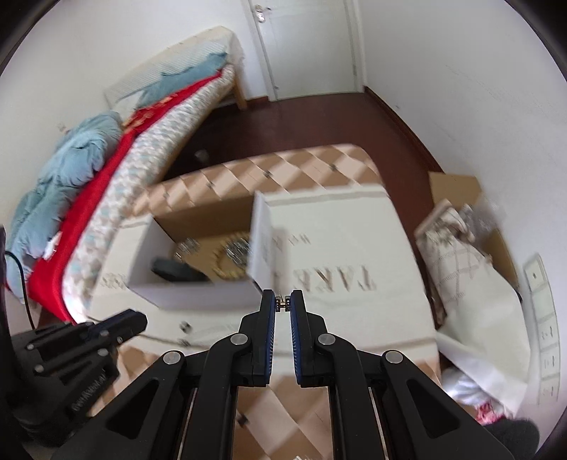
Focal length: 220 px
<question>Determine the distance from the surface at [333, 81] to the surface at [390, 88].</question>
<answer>approximately 29 in</answer>
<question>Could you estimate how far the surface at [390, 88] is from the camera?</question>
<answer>approximately 45 in</answer>
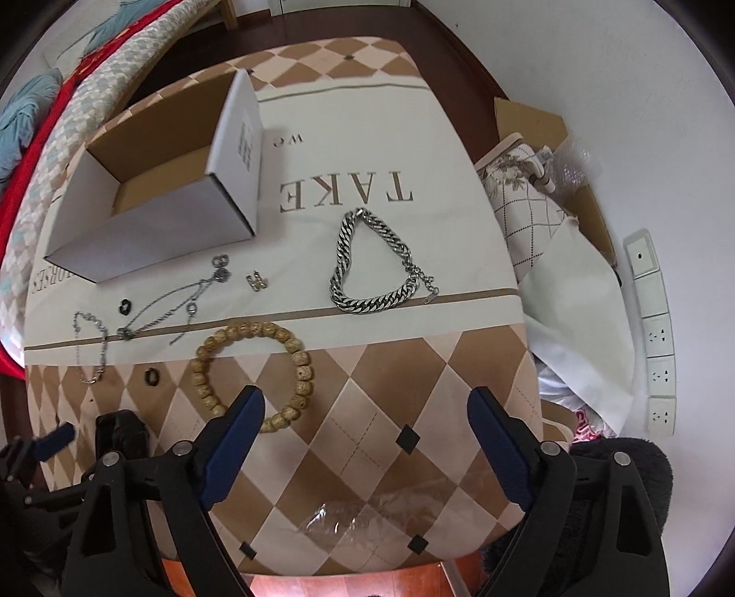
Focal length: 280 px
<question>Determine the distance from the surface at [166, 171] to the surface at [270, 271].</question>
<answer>approximately 7 in</answer>
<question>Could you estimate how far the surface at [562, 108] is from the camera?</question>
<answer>approximately 19 in</answer>
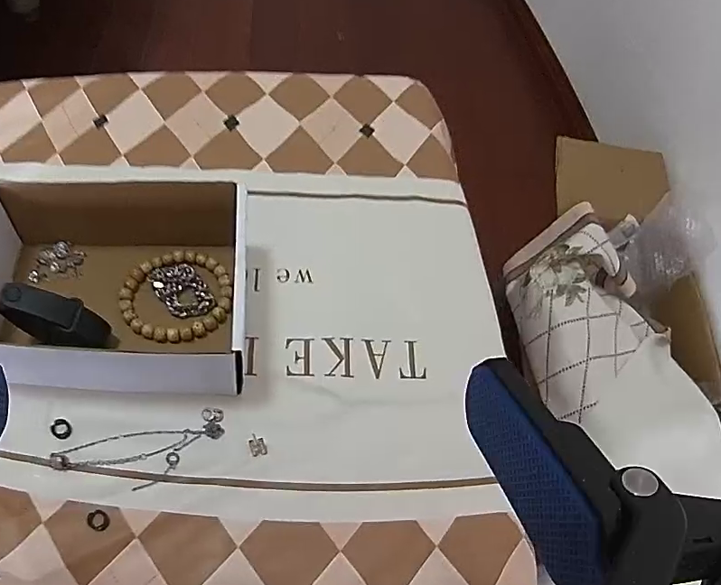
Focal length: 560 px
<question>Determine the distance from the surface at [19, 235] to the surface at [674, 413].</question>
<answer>approximately 31 in</answer>
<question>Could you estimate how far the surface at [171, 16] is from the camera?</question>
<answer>approximately 48 in</answer>
